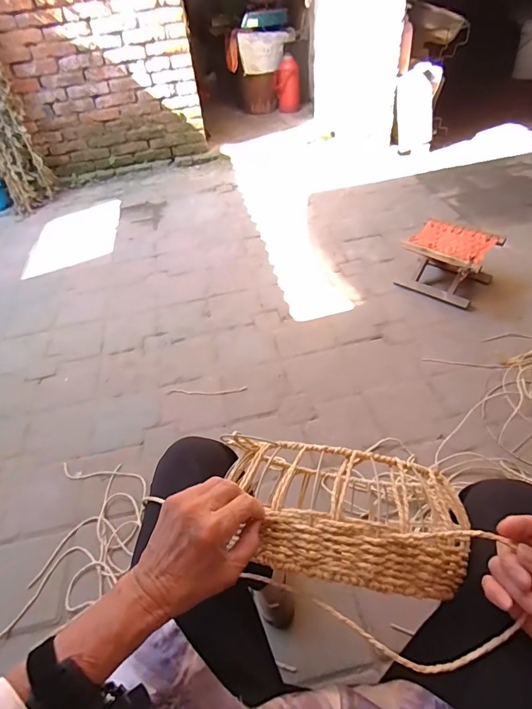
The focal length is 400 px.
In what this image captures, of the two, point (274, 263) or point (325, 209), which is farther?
point (325, 209)

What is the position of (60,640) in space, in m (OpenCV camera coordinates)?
(-0.160, 0.223, 0.309)

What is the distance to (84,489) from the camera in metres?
1.057

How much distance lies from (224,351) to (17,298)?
1.072m

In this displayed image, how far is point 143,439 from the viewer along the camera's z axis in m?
1.154

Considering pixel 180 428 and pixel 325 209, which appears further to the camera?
pixel 325 209

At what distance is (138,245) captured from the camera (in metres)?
2.000

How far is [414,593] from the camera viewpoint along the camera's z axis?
37.2cm

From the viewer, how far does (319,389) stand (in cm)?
123.3

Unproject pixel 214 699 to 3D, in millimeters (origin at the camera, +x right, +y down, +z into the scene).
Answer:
(-43, 292, 335)

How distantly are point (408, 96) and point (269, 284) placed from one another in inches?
62.70

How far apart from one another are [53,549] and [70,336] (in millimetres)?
838

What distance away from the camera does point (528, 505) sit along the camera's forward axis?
460 mm

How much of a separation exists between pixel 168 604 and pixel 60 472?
929mm

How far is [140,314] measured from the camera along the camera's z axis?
155.2 cm

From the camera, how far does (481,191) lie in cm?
212.7

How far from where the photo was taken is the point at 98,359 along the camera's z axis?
4.662ft

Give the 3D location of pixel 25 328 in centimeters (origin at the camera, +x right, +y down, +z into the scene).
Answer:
(-98.9, -10.7, 163.0)

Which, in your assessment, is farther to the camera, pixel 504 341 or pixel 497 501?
pixel 504 341

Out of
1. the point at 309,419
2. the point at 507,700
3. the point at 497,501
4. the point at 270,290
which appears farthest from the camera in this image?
the point at 270,290

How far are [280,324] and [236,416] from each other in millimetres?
435

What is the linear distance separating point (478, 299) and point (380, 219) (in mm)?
738

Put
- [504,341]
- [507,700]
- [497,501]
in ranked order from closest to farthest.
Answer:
1. [507,700]
2. [497,501]
3. [504,341]
